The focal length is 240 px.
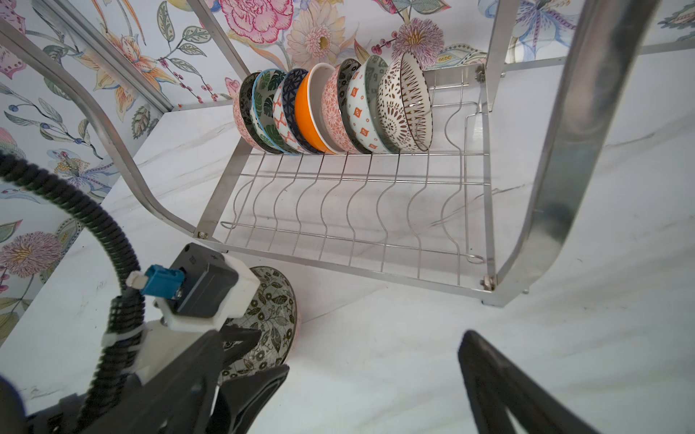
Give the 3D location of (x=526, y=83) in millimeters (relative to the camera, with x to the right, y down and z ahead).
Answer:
(287, -174, 370)

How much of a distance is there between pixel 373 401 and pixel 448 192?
245 mm

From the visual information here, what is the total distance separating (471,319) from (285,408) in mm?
221

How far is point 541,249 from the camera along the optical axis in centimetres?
14.9

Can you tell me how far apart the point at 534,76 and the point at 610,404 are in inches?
15.19

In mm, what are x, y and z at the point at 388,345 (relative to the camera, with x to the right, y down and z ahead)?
(55, 144, 266)

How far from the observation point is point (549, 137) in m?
0.121

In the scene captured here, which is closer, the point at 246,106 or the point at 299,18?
the point at 246,106

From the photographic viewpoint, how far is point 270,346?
0.256 m

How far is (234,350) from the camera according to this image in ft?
0.764

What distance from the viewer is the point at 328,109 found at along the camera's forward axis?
0.977 ft

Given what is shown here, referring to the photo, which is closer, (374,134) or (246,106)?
(374,134)

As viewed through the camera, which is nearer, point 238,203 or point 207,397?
point 207,397

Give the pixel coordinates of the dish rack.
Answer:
(375, 268)

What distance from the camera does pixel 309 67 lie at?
1.749ft

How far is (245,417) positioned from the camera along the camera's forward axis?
189 millimetres

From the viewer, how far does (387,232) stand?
326 mm

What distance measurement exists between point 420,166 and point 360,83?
0.482 ft
